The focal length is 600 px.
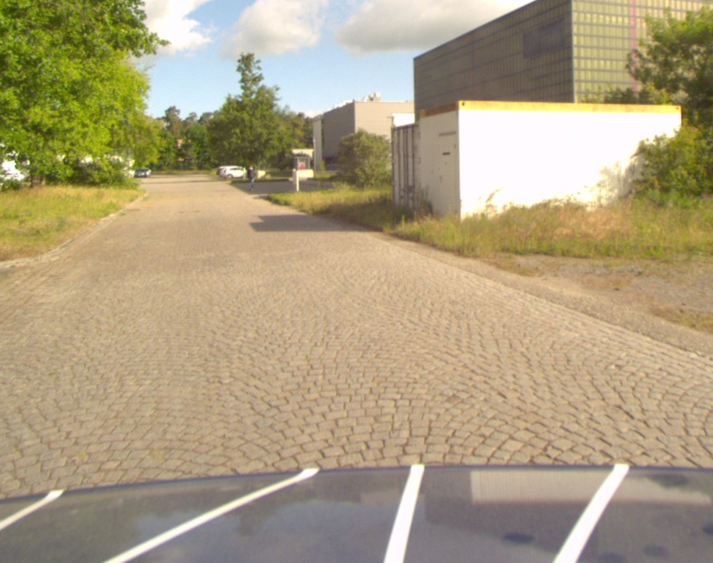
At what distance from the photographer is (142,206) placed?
27.9 metres

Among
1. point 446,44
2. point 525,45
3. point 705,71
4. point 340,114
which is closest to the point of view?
point 705,71

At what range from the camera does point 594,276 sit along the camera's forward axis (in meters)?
7.85

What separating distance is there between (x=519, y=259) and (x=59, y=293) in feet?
22.1

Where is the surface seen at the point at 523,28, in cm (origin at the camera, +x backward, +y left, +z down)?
(-3218, -978, -1450)

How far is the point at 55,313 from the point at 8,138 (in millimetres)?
4476

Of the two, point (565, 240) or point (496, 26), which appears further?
point (496, 26)

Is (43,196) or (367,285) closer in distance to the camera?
(367,285)

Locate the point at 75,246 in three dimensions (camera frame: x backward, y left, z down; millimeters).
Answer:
(-13817, 5946, -857)

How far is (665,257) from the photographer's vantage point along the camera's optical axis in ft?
29.4

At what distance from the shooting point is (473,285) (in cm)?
792

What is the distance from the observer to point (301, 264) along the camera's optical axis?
10.3m

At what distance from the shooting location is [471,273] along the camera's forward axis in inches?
345

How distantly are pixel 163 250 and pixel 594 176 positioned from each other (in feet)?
31.7

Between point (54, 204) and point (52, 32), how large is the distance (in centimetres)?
1036

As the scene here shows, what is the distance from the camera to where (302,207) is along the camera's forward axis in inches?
870

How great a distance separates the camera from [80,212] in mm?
18336

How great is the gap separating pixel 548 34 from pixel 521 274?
2650cm

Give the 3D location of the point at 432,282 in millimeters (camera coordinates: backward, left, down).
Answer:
(-8115, -1052, 0)

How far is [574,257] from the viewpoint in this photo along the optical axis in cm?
925

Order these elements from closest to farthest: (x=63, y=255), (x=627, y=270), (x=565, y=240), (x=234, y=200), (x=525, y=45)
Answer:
(x=627, y=270), (x=565, y=240), (x=63, y=255), (x=234, y=200), (x=525, y=45)

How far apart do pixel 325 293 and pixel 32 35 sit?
717 cm
